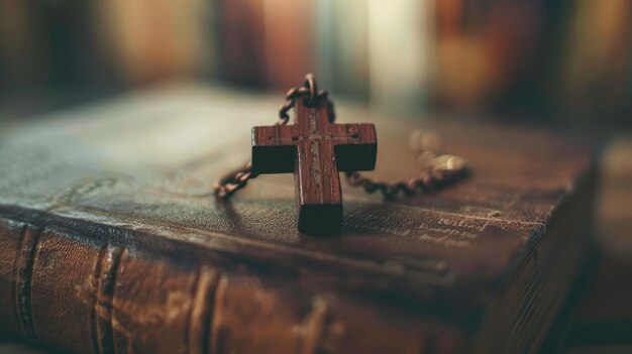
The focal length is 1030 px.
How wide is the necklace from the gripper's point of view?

4.2 centimeters

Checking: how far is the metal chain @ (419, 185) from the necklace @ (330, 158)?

4.9 centimeters

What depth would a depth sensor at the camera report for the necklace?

29.7 centimeters

